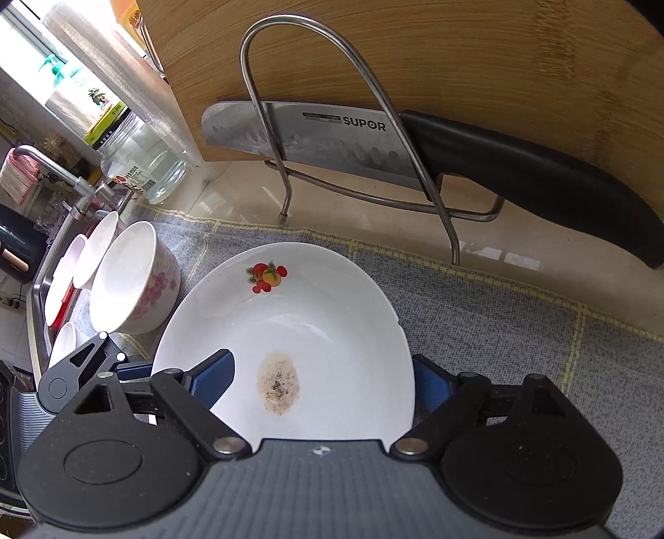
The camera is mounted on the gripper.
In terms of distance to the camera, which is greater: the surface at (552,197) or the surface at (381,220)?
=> The surface at (381,220) is further away.
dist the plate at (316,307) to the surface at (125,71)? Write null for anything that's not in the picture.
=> I'd say 0.287 metres.
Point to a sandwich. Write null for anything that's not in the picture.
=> null
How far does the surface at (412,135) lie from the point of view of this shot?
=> About 0.113 metres from the camera.
